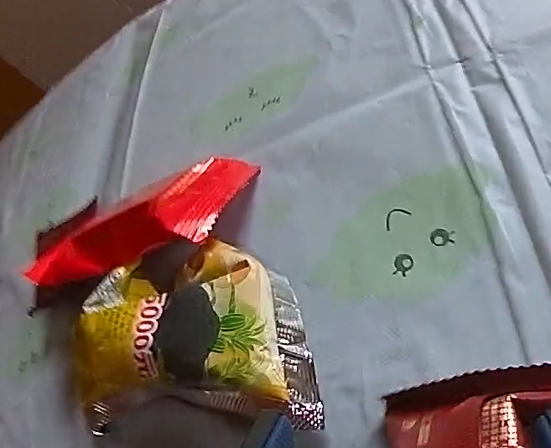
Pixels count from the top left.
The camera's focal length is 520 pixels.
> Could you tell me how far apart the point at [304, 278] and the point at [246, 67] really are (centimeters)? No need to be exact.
14
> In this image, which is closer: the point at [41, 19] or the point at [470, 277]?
point at [470, 277]
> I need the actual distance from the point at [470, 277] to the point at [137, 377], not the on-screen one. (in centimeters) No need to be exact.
12
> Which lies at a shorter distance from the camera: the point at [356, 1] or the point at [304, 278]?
point at [304, 278]
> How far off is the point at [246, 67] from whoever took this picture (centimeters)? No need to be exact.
27
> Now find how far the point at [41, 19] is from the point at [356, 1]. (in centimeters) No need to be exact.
139
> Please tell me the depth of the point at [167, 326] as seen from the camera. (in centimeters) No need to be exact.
16
